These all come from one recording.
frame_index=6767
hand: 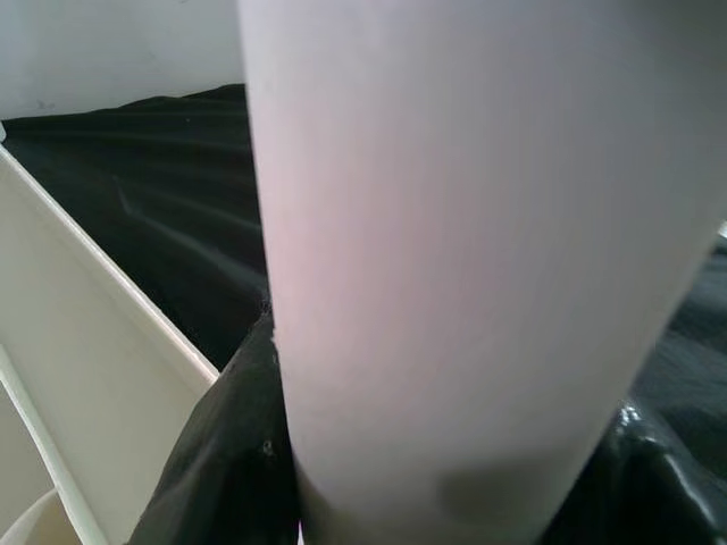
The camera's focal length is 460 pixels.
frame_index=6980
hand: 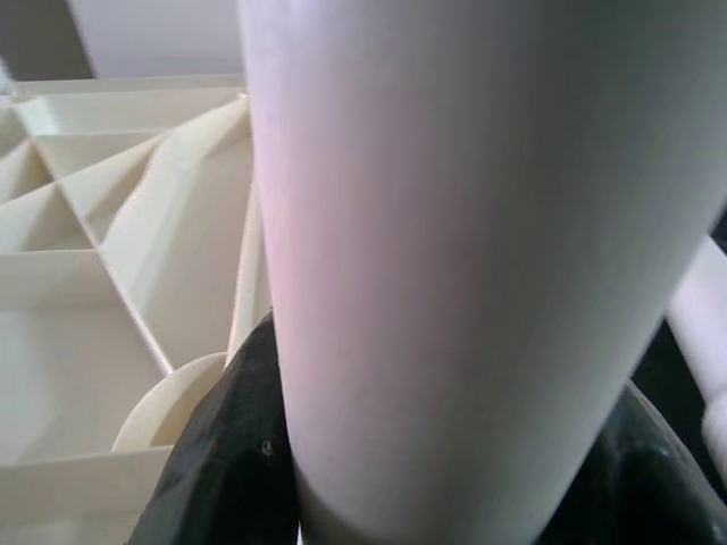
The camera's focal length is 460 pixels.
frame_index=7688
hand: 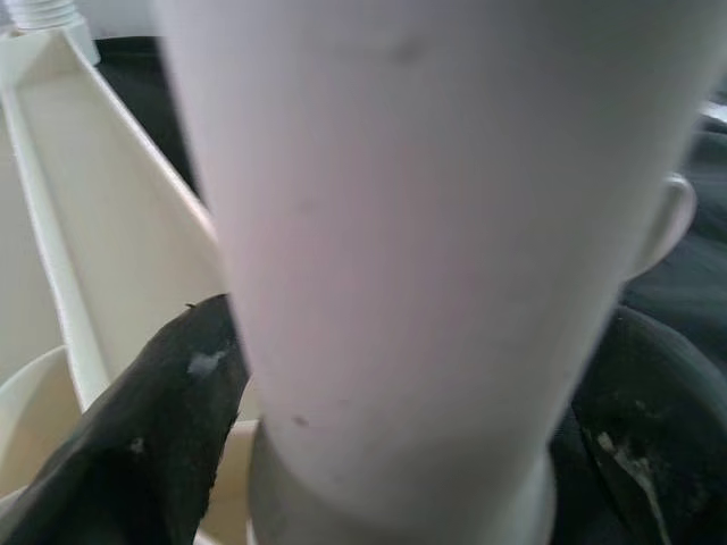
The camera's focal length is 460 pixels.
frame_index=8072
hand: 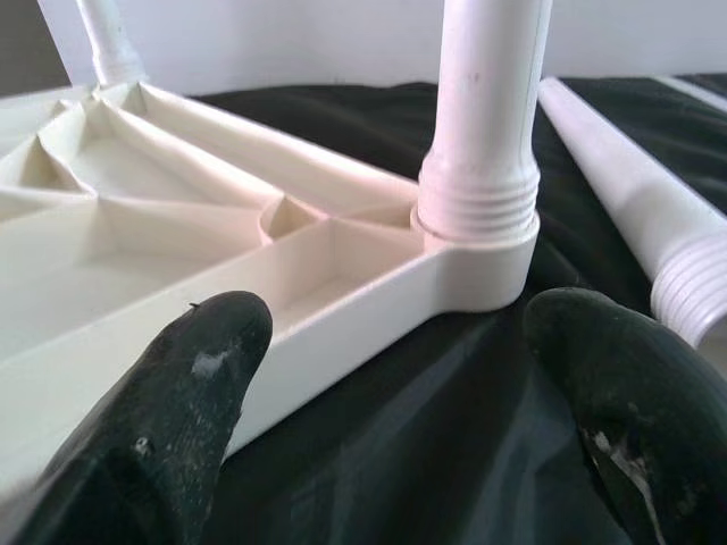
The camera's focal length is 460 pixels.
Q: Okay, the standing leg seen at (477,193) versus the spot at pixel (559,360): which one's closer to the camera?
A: The spot at pixel (559,360)
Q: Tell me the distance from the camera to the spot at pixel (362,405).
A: 16.7 cm
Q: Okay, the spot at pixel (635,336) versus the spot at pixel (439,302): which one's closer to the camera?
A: The spot at pixel (635,336)
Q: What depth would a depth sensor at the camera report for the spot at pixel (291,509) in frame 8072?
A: 13.7 cm
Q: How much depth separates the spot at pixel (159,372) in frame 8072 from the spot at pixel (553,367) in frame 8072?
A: 2.2 cm
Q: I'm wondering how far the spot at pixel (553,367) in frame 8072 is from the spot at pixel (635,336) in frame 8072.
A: 2.0 cm
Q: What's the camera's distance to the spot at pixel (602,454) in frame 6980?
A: 5.9 cm
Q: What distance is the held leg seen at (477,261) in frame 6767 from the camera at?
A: 4.8 cm
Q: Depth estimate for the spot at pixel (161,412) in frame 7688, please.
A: 6.1 cm
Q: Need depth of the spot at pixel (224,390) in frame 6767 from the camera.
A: 6.4 cm
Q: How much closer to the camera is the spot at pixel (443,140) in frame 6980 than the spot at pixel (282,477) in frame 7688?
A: 2.6 cm
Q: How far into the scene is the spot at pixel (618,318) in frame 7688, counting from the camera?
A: 7.5 cm
